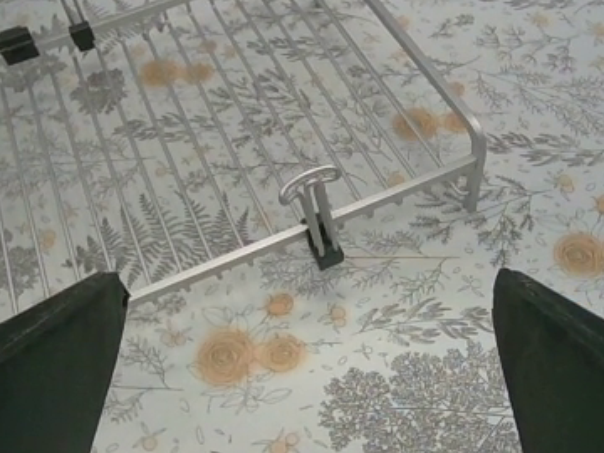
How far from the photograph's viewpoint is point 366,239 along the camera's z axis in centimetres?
52.7

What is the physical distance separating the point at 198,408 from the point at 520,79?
0.41 meters

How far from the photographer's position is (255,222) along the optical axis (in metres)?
0.55

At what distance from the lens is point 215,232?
545 millimetres

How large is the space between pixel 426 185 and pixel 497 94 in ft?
0.59

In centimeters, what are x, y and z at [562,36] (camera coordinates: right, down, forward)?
(25.5, -18.6, 63.0)

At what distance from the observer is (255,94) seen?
62.6 centimetres

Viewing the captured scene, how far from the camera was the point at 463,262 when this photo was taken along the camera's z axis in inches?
19.97

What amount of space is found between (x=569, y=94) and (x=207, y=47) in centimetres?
35.5

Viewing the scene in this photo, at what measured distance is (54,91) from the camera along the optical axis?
65.6 cm

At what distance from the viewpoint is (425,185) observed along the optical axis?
47.1 centimetres

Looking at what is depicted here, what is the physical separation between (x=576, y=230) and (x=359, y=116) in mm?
210

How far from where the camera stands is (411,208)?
1.767 feet

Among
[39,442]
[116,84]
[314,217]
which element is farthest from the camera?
[116,84]

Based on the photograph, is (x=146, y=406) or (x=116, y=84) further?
(x=116, y=84)

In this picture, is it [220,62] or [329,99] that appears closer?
[329,99]

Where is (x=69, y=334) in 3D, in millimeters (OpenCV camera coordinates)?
(-41, 19, 118)

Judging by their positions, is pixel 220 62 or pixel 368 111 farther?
pixel 220 62

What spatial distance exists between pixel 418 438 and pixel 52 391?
1.208ft

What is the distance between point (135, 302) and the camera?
0.44 meters

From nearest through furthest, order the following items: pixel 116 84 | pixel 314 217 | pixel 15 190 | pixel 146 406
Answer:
pixel 314 217
pixel 146 406
pixel 15 190
pixel 116 84

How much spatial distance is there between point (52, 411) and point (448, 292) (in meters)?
0.41

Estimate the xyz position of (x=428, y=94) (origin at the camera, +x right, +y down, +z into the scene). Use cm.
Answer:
(11.7, -12.2, 60.5)
